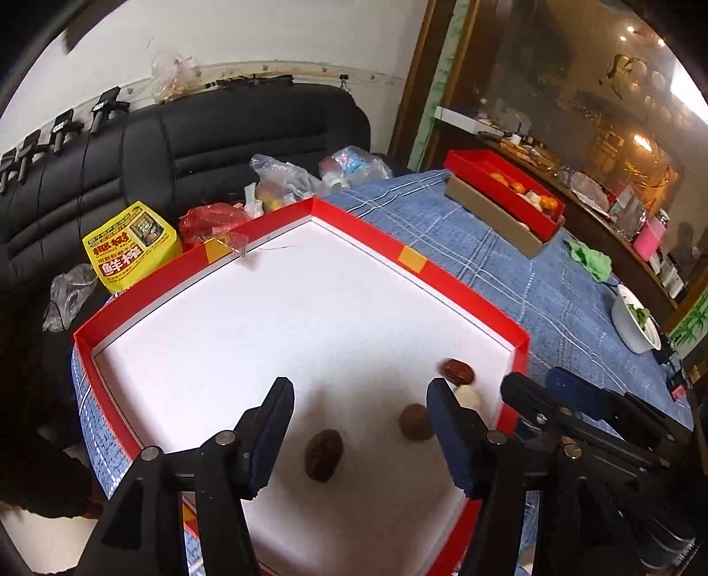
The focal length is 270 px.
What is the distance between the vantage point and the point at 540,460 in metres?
0.062

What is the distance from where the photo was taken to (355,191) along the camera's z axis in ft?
1.187

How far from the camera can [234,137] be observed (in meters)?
0.754

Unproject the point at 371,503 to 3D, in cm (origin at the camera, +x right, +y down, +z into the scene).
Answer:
(0.9, 10.6, 12.6)

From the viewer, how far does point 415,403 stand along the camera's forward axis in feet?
0.572

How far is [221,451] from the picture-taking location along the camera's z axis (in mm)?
66

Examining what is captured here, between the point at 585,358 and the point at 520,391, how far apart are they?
24.7 cm

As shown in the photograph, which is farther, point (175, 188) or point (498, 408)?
point (175, 188)

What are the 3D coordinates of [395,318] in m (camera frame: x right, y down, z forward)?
(0.032, 0.003, 0.219)

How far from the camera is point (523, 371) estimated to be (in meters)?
0.186

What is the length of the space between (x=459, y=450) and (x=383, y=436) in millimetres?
89

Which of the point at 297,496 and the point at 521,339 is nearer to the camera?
the point at 297,496

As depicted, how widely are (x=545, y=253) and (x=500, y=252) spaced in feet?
0.479

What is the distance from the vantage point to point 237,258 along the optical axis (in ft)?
0.717

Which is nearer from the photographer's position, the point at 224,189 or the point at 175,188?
the point at 175,188

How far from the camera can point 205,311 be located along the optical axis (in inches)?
6.97

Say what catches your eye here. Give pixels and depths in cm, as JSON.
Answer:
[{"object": "red date", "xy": [458, 371], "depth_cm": 18.8}, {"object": "dark wrinkled fruit", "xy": [323, 454], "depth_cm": 12.6}, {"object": "round brown fruit", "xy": [415, 421], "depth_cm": 16.2}, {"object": "white floor", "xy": [248, 337], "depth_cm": 17.5}]

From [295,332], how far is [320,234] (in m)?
0.124
